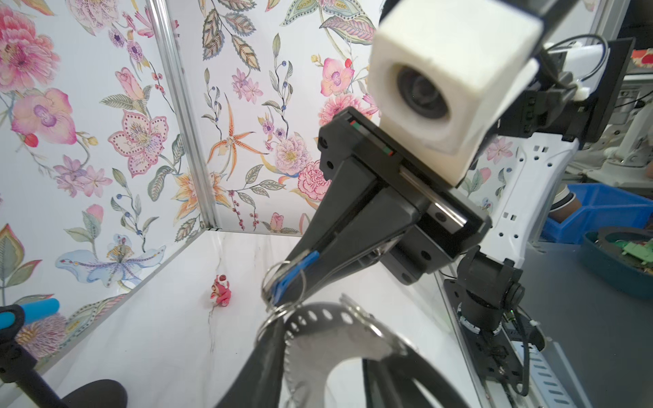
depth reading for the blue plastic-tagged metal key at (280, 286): 0.097 m
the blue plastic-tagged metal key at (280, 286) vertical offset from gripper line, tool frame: up by 0.013 m
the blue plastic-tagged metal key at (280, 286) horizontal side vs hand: left
